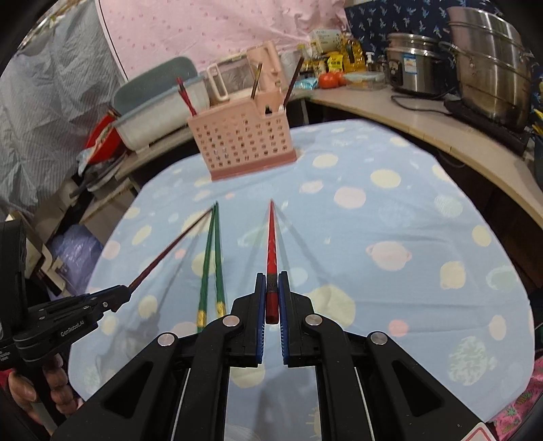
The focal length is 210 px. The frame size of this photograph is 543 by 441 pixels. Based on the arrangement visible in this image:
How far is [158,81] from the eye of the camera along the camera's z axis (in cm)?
66.1

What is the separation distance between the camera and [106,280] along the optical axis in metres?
0.29

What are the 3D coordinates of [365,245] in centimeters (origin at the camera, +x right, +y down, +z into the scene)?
(10.4, 2.0, 22.2)

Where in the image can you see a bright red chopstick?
(270, 237)

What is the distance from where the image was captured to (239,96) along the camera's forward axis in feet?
2.34

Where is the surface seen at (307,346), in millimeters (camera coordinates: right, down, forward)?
(12, 41, 64)

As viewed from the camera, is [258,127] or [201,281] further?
[258,127]

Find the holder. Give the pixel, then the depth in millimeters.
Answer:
(243, 142), 369 millimeters

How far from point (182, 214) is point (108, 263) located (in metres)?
0.19

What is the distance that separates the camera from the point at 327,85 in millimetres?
739

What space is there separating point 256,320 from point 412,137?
1.648 feet

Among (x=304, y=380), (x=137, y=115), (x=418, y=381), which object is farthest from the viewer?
(x=137, y=115)

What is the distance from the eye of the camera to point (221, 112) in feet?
1.06

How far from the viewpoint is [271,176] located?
0.38m

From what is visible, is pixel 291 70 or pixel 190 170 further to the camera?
pixel 291 70

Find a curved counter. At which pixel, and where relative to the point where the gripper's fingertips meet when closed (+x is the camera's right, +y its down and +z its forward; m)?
(424,119), offset (0.383, -0.313, 0.247)

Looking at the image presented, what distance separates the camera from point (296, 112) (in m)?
0.76

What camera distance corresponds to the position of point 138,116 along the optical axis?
57.6cm

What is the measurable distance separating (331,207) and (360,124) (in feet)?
1.19

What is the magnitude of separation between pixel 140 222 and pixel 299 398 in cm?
43.4
